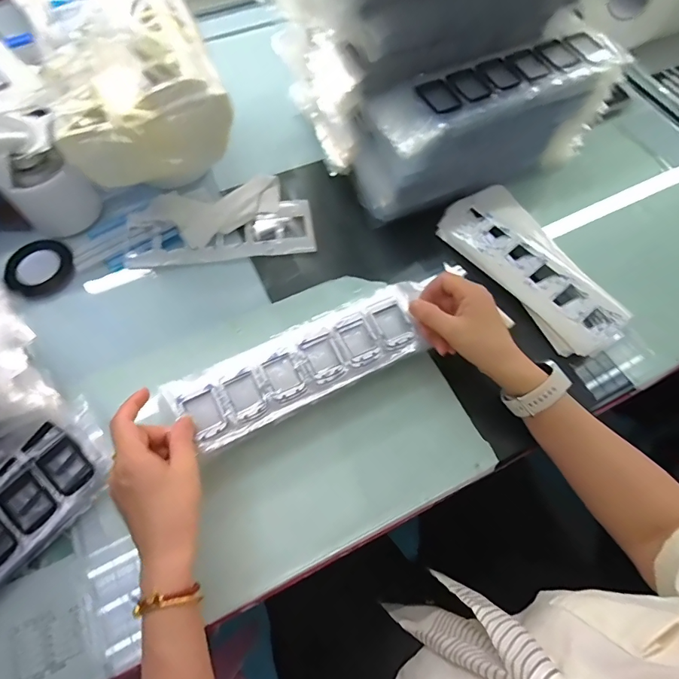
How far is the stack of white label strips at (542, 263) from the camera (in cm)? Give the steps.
Opposite edges: (460, 200), (607, 348)
Actual size ≈ 25.1 cm
Size in pixels = sqrt((607 - 460)^2 + (348 - 200)^2) = 209 px
Focal length ≈ 420 px
Distance from the camera = focal length * actual size / size in pixels = 420 * 25.1 / 209 = 50.4 cm
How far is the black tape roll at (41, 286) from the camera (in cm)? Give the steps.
Opposite edges: (4, 269), (75, 269)
Actual size ≈ 8.6 cm
Size in pixels = 75 - 4 = 71 px
Distance from the camera = focal length * actual size / size in pixels = 420 * 8.6 / 71 = 50.9 cm
